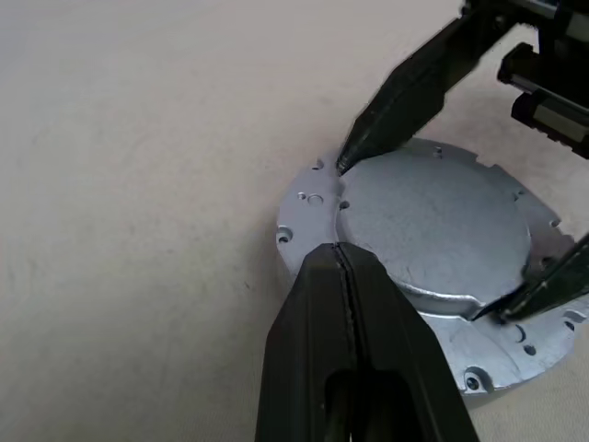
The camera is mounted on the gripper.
1. Could you figure out which of the spot at (x=118, y=382) and the spot at (x=21, y=168) is farther away?
The spot at (x=21, y=168).
2. How much farther away does the spot at (x=166, y=156) sit than the spot at (x=162, y=315) in centimeters?
Approximately 5.2 centimeters.
3. Please compute the straight-line distance between the spot at (x=150, y=185) and the spot at (x=21, y=168). I need it in centimeters.
Approximately 6.4 centimeters.
4. Camera-wise, the spot at (x=150, y=185) or the spot at (x=301, y=189), which is closer?
The spot at (x=301, y=189).
5. What is the distance between the spot at (x=166, y=156) and the spot at (x=162, y=315), measured point to point in centimeters?
Approximately 8.5 centimeters.
6. Please report the distance between the lens and the spot at (x=31, y=252). I need it in centimeters.
Approximately 13.9 centimeters.
